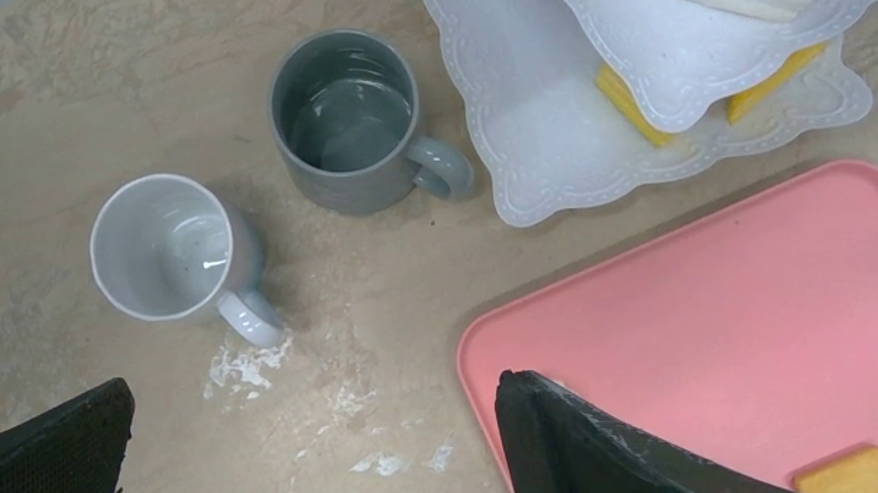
Query: If a person has spotted the white mug at pixel (174, 242), is looking leftward in the picture the right advice for finding the grey mug at pixel (357, 151)?
Result: No
Query: From the camera's angle, does the white mug at pixel (174, 242) head right if it's pushed away from the grey mug at pixel (357, 151)?
Result: No
